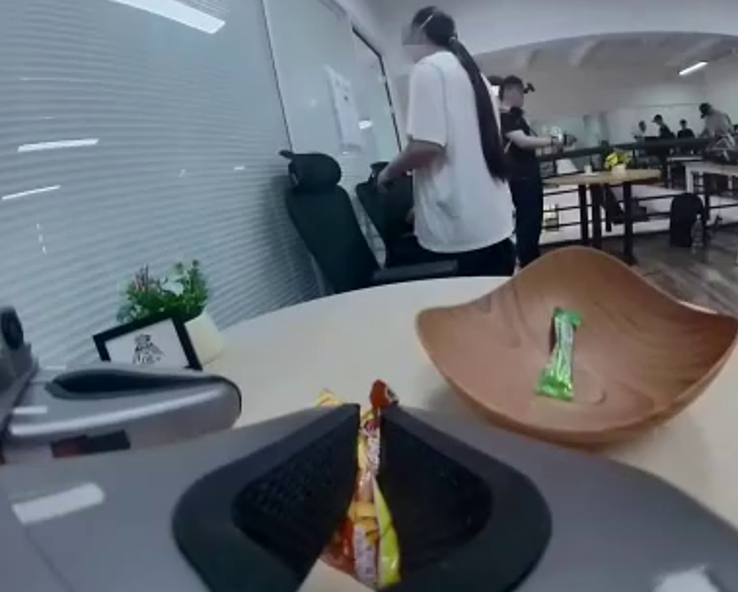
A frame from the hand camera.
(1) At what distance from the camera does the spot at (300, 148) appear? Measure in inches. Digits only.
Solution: 46.1
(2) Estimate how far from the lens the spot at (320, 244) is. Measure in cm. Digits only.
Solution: 101.9
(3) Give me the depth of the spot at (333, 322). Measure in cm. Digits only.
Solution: 52.7
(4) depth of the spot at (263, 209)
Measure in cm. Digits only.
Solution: 98.2
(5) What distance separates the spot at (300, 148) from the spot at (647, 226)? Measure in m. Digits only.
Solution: 3.476
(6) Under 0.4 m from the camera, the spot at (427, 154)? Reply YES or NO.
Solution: NO
